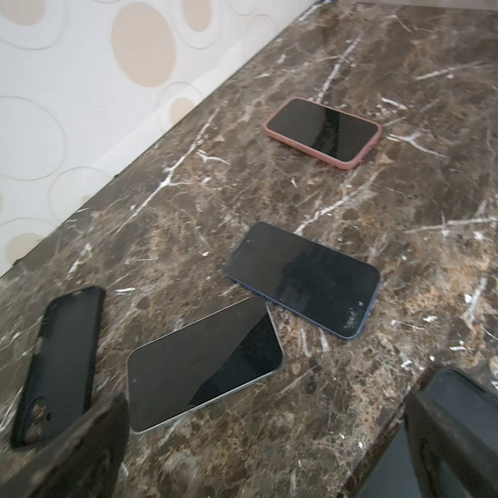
[request] How far ahead of the fingertips, in the direction they point, is the empty black case at column 58, row 366, in metres? Tell me briefly.
[reply] 0.153 m forward.
[request] Relative to where the hand is now, is the pink case at column 324, row 131 left or right? Tell me briefly.
[reply] Right, judging by the image.
[request] How far is the silver-edged phone at column 201, row 366 from where the fingertips are, in metres? Tell me briefly.
[reply] Estimated at 0.175 m.
[request] Depth reading at the blue phone at column 304, row 278, in metres? Tell me briefly.
[reply] 0.269 m.
[request] How deep is the pink case at column 324, row 131 relative to the fingertips, in the gripper's pointing direction, in metres? Tell me briefly.
[reply] 0.325 m from the fingertips.
[request] Measure the sideways offset of the blue phone at column 304, row 278 from the jaws. Report lengths in metres. Tell me briefly.
[reply] 0.038 m to the right, more or less.
